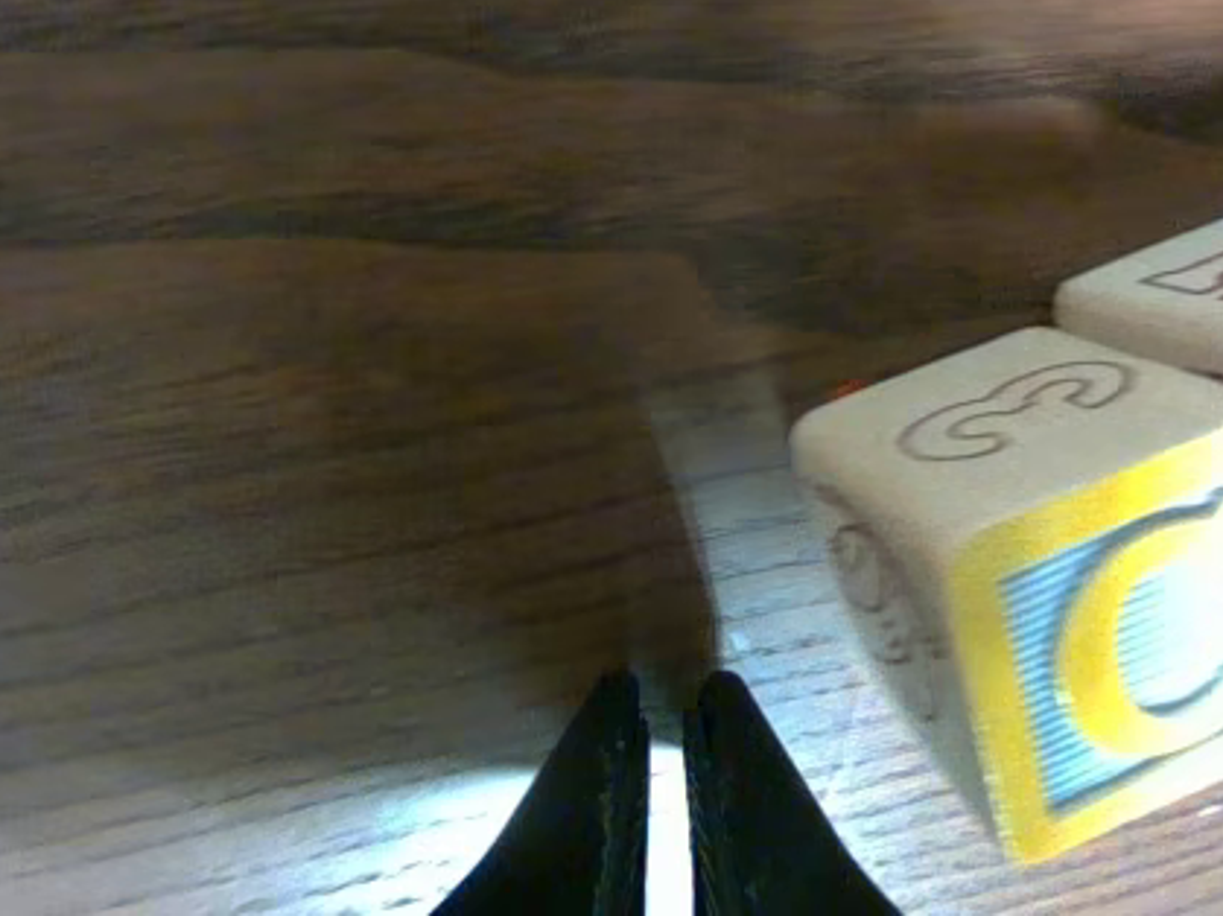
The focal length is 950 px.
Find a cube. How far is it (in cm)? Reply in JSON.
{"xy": [1031, 479], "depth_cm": 6.8}
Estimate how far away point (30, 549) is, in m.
0.080
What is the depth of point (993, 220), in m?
0.091
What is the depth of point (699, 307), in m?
0.087
